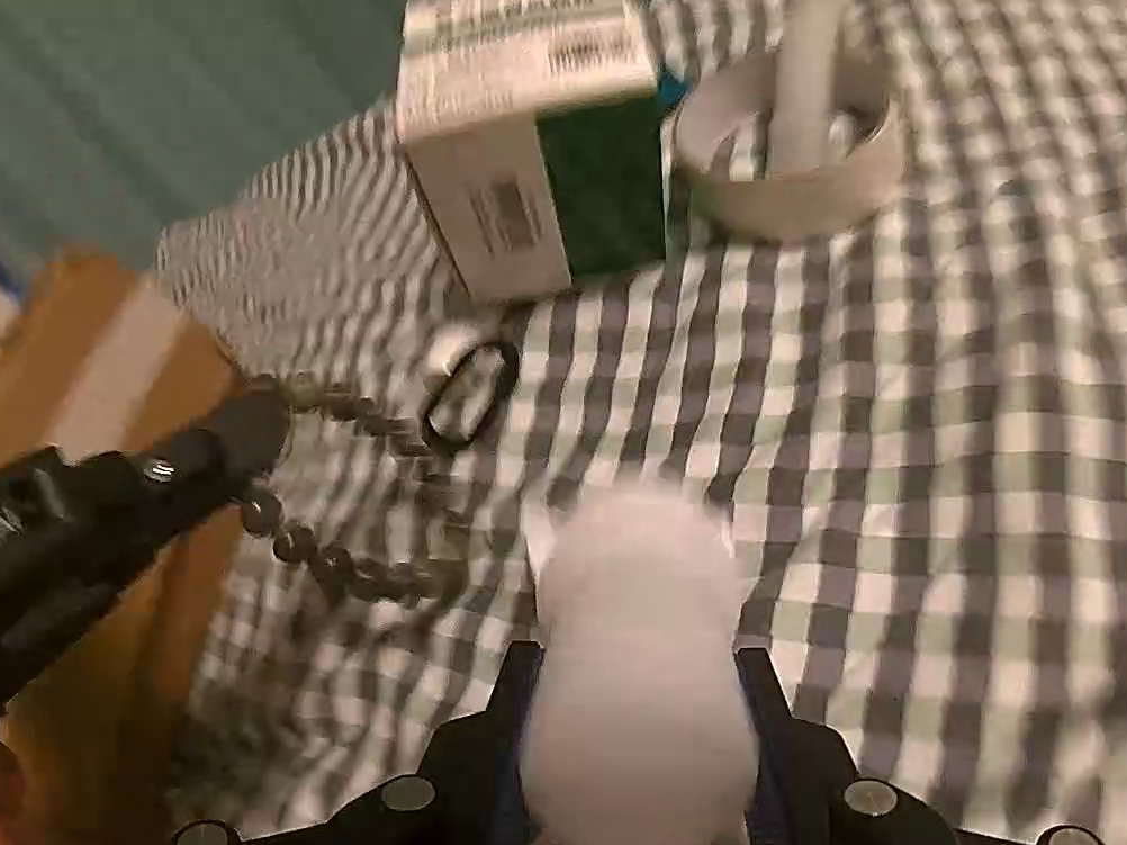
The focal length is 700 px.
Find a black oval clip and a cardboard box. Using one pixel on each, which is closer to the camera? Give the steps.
Black oval clip: pixel (442, 443), depth: about 24.8 cm
Cardboard box: pixel (529, 78), depth: about 16.9 cm
Compare the depths: 16.9 < 24.8
Closer to the camera: cardboard box
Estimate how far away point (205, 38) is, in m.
0.948
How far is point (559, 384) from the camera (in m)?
0.237
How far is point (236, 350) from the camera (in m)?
0.397
